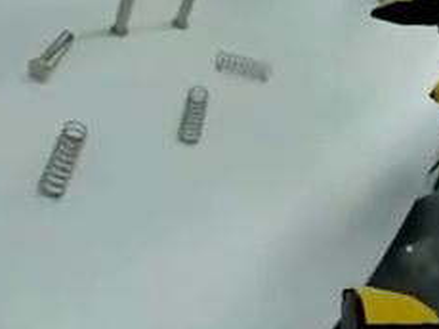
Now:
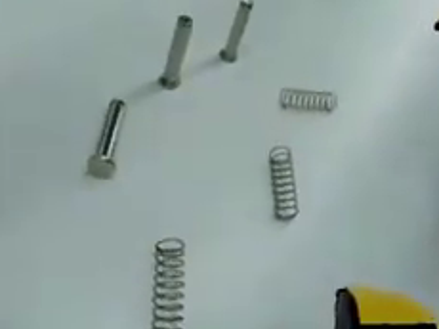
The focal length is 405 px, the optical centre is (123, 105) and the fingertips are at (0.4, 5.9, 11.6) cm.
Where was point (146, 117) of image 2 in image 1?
[91, 51]
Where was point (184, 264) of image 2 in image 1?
[78, 150]
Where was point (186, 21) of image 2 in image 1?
out of view
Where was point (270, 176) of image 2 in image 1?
[183, 110]
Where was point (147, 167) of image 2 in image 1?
[79, 84]
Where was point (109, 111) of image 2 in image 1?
[59, 38]
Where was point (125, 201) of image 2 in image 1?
[48, 100]
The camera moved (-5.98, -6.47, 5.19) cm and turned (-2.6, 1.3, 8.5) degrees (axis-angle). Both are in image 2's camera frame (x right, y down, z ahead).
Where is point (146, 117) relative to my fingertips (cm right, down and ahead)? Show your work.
Match in image 1: (91, 51)
Lens distortion: small
Without the rotation = (91, 51) rotated by (2.6, -1.3, -8.5) degrees = (72, 38)
Parallax in y = 38 - 117 = -79 px
Pixels from centre = 38 - 105 = -67 px
Depth = (focal length * move down - pixels from centre * move ahead) / parallax = (405 * (-6.47) - (-67) * 5.19) / (-79) = (-2620.35 - (-347.73)) / (-79) = -2272.62 / (-79) = 28.8 cm
Right of the camera = (x - centre x) * depth / focal length = (146 - 123) * 28.8 / 405 = 1.6 cm
Down from the camera = (y - centre y) * depth / focal length = (117 - 105) * 28.8 / 405 = 0.9 cm
Offset = (right, down, depth) - fingertips = (1.6, 0.9, 28.8) - (0.4, 5.9, 11.6) = (1.2, -5.0, 17.2) cm
Between the fingers? no
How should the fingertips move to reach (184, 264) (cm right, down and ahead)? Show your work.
Match in image 1: (78, 150)
Lens distortion: too large to triangulate
Depth by eye ~ 20.5 cm
Right of the camera ~ 3.3 cm
Down from the camera ~ 8.6 cm
Offset = (right, down, depth) - fingertips = (3.3, 8.6, 20.5) - (0.4, 5.9, 11.6) = (2.9, 2.7, 8.9) cm
Between the fingers? no
